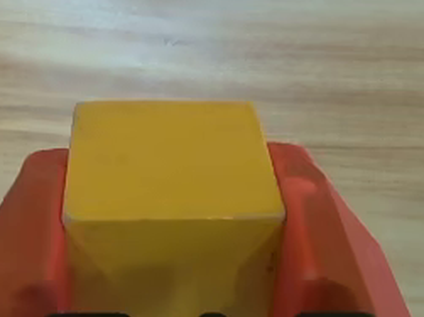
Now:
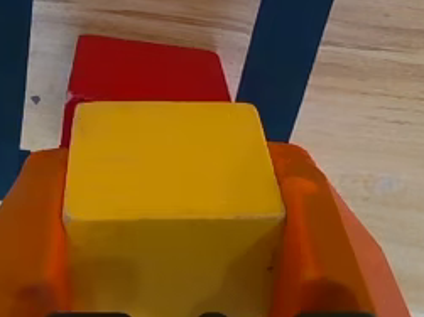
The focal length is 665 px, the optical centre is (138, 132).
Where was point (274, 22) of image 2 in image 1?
out of view
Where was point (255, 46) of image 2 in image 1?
out of view
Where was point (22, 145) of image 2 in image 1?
out of view
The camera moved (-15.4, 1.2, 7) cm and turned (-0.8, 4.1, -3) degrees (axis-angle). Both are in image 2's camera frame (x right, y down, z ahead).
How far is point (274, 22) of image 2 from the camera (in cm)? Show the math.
Match in image 1: out of view, so can't triangulate
Depth by eye ≈ 18.6 cm
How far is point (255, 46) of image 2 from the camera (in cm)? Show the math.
Match in image 1: out of view, so can't triangulate
Depth by eye ≈ 19.0 cm
